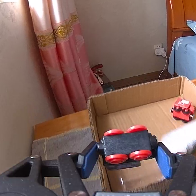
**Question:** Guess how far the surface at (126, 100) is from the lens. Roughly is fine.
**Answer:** 411 millimetres

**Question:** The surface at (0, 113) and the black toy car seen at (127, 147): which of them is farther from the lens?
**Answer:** the surface at (0, 113)

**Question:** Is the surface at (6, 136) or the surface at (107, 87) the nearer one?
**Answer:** the surface at (6, 136)

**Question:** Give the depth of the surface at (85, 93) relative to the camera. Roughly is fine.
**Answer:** 851 millimetres

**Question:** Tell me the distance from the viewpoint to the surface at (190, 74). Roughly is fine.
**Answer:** 1068 millimetres

